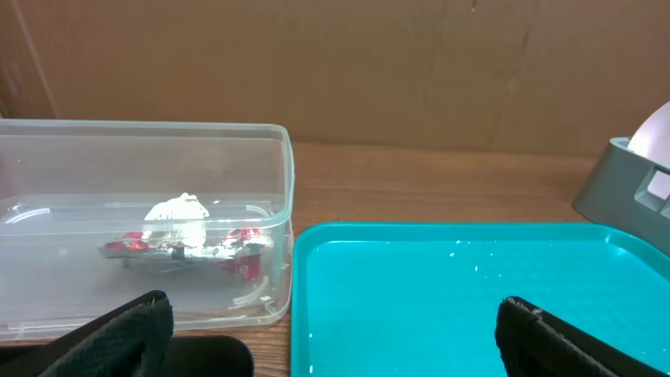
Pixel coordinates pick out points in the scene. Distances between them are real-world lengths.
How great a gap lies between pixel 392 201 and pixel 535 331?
15.21 inches

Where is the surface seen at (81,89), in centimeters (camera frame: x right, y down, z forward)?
(-43.4, -17.1, 57.3)

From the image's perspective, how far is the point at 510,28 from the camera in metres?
0.530

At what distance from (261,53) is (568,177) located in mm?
550

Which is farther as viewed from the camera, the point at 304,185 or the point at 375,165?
the point at 375,165

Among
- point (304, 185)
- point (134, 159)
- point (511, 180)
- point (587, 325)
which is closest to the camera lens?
point (587, 325)

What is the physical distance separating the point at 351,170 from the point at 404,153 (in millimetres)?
125

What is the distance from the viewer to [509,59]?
55.3cm

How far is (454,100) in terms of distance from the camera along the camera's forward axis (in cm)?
58.5

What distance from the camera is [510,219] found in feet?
1.464

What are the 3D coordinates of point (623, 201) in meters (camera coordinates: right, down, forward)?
(0.359, 0.015, 0.420)

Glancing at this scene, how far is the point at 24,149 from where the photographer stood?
0.338 metres

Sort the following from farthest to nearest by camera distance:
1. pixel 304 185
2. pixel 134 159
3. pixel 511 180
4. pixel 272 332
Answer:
pixel 511 180
pixel 304 185
pixel 134 159
pixel 272 332

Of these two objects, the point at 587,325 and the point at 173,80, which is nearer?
the point at 587,325

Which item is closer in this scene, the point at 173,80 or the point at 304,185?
the point at 304,185

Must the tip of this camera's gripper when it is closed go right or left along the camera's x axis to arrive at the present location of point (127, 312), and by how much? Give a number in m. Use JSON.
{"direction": "left", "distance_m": 0.047}

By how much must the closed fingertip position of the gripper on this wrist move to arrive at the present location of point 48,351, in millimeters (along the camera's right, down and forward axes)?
(-51, -5, -34)

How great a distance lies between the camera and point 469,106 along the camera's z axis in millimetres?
593

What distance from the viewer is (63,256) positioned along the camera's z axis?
0.257 metres

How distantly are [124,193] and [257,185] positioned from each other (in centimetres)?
14.9

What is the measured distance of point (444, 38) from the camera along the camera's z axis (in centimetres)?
53.3

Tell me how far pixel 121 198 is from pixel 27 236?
146 millimetres

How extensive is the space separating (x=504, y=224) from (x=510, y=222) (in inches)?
1.52

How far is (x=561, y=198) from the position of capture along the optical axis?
19.87 inches

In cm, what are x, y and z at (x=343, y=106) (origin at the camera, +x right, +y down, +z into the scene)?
(1.4, -14.3, 58.5)

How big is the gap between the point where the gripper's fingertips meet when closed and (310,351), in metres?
0.189

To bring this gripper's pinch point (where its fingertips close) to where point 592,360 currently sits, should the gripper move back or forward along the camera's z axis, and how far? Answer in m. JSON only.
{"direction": "back", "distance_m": 0.033}
